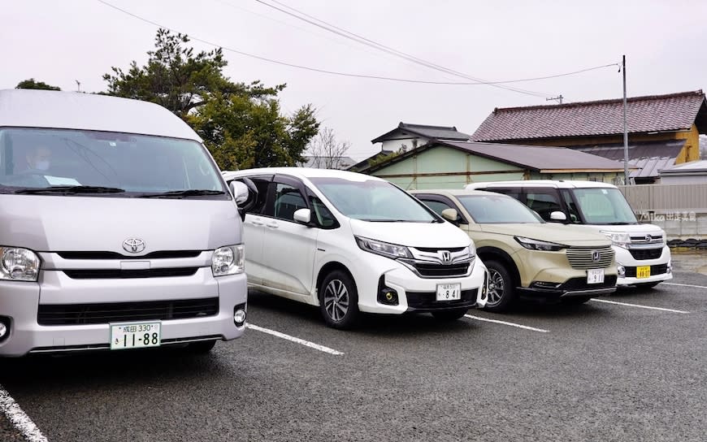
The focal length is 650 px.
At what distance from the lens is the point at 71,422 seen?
12.7 feet

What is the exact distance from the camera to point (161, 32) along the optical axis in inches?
1261

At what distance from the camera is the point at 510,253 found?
807cm

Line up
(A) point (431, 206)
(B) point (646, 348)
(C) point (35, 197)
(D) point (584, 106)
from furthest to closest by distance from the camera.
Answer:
(D) point (584, 106), (A) point (431, 206), (B) point (646, 348), (C) point (35, 197)

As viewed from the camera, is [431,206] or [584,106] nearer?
[431,206]

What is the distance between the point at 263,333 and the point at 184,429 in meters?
2.71

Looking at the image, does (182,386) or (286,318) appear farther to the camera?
(286,318)

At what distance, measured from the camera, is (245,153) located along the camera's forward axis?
2734 centimetres

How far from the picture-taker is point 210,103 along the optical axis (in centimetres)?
2838

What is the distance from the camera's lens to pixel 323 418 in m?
4.10

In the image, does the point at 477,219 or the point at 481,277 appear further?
the point at 477,219

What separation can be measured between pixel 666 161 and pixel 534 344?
912 inches

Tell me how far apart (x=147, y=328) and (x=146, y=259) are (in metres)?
0.45

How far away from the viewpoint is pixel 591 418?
13.9ft

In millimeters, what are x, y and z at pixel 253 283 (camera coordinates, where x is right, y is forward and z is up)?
(-1213, 7930, -757)

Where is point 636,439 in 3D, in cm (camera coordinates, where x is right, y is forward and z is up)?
(168, 385, -130)

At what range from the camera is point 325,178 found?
7625 mm

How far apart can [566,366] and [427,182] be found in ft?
53.3

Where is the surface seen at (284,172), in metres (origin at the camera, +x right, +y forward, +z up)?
(-0.83, 7.88, 0.59)

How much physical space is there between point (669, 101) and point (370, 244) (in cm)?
2775

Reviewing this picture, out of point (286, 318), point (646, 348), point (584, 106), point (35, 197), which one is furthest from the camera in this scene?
point (584, 106)

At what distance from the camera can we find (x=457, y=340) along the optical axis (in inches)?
257

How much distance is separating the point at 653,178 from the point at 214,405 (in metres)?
25.4
